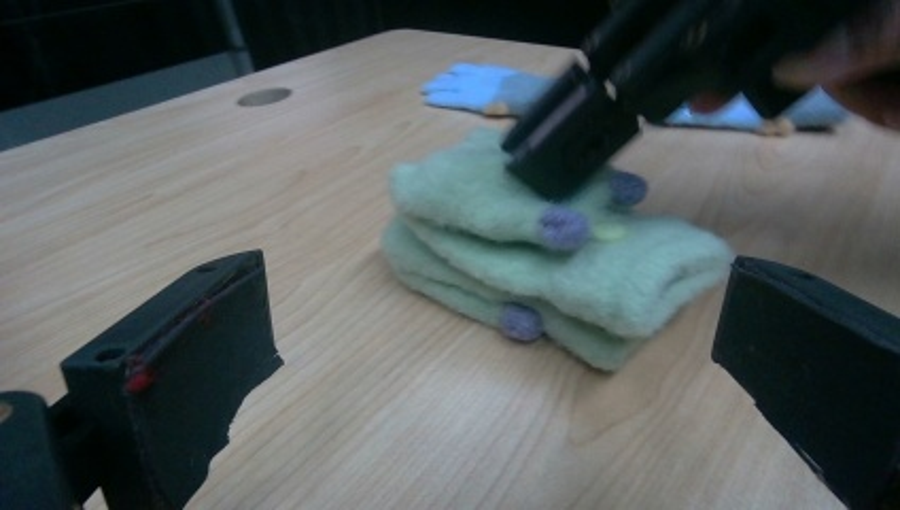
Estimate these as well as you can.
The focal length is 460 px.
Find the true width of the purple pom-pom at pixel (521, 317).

Approximately 1.4 centimetres

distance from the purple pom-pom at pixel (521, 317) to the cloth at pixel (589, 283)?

Approximately 2.9 centimetres

